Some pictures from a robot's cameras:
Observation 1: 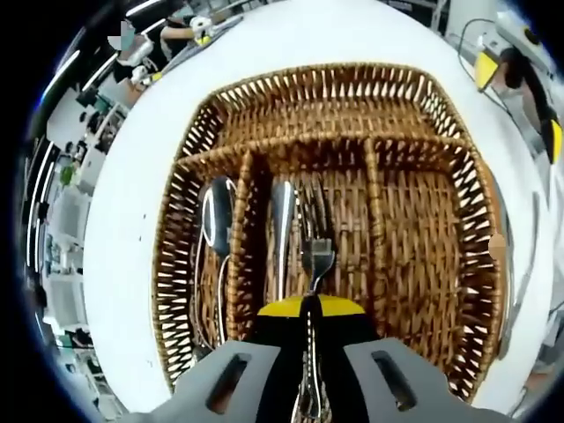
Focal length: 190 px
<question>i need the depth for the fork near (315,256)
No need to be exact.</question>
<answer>128 mm</answer>
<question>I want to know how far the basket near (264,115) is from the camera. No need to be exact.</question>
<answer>183 mm</answer>
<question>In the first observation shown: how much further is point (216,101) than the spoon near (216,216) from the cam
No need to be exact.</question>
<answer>31 mm</answer>
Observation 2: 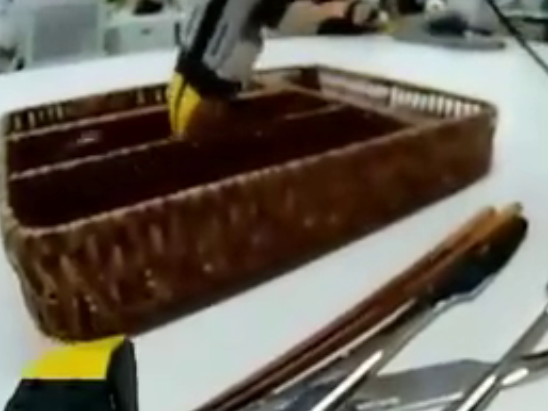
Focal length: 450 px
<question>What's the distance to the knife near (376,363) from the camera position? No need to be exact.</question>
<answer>161 mm</answer>
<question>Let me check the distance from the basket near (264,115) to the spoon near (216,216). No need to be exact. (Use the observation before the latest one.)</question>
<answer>123 mm</answer>
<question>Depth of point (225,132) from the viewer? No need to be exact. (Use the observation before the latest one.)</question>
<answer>188 mm</answer>
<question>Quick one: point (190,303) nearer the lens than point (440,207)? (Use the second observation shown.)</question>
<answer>Yes</answer>
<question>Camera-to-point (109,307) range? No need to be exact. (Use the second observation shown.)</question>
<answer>181 mm</answer>
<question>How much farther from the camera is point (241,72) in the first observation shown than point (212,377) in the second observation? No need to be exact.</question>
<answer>84 mm</answer>
